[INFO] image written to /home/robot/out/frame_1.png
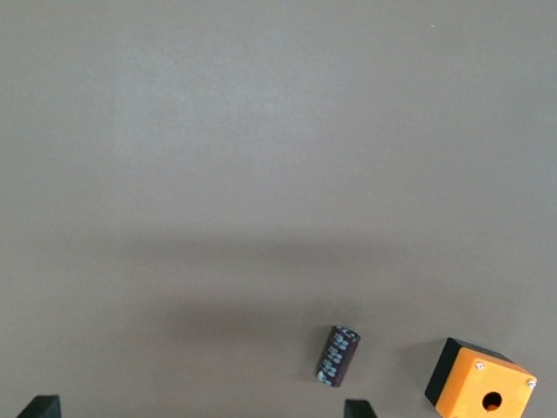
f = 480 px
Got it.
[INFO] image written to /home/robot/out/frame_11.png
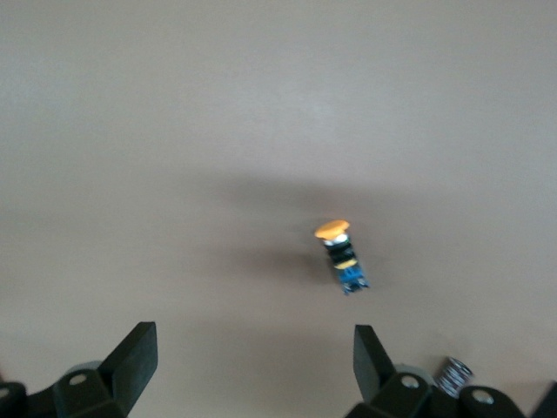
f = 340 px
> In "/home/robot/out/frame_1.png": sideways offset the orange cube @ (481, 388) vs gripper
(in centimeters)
The side-to-side move that centers the gripper on the orange cube @ (481, 388) is 26.6 cm to the right.
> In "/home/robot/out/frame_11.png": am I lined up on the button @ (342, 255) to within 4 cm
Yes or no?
No.
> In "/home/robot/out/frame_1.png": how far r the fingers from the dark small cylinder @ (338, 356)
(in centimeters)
Distance from the fingertips to the dark small cylinder @ (338, 356): 38.8 cm.
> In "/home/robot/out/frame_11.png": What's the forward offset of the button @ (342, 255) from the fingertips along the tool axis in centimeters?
The button @ (342, 255) lies ahead of the gripper tips, along the gripper axis, by 21.2 cm.
